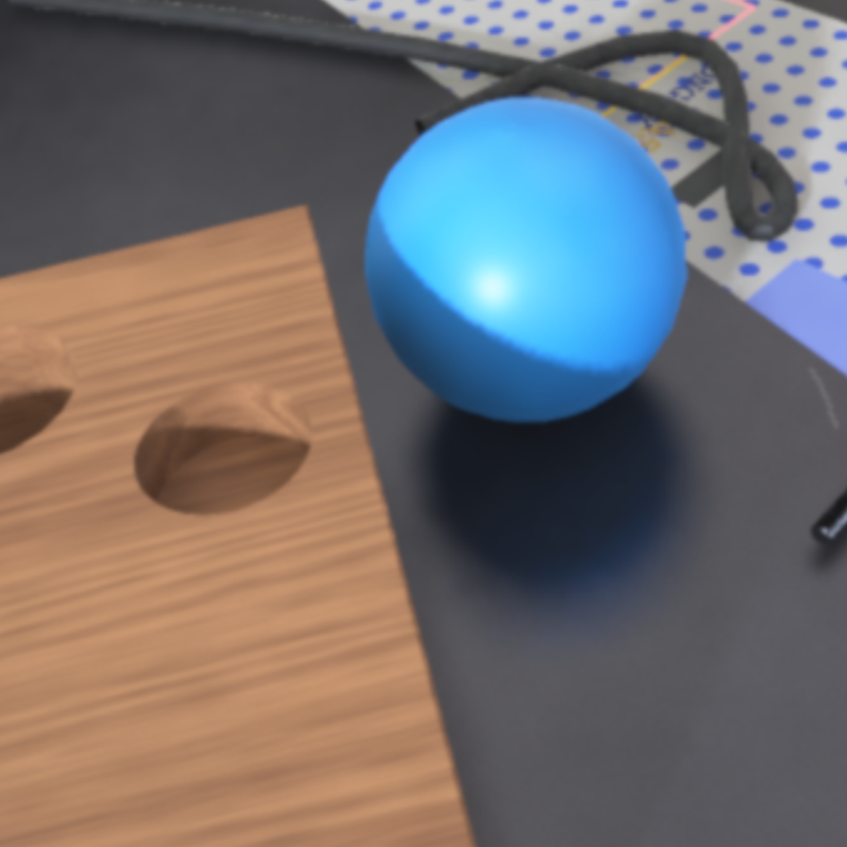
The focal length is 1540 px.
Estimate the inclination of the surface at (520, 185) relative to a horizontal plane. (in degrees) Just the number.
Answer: 24
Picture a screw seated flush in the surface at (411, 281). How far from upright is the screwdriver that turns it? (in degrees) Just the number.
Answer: 63
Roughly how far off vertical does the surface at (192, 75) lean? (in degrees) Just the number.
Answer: 90
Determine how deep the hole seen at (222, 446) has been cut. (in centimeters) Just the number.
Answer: 1
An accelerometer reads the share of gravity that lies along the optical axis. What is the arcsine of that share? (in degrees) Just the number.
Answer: 44
